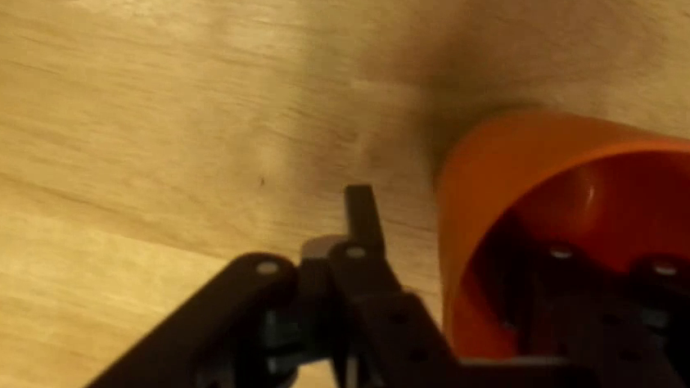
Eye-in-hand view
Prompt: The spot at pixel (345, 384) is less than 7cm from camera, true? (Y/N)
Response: N

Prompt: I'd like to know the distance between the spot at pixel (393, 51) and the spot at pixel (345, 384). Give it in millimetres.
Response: About 129mm.

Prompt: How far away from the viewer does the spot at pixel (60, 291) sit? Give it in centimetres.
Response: Roughly 24.3cm.

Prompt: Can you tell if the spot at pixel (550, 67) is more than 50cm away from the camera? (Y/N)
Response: N

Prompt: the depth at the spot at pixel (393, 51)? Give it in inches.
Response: 8.3in or so.

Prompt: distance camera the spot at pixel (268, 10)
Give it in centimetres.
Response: Depth: 20.4cm.

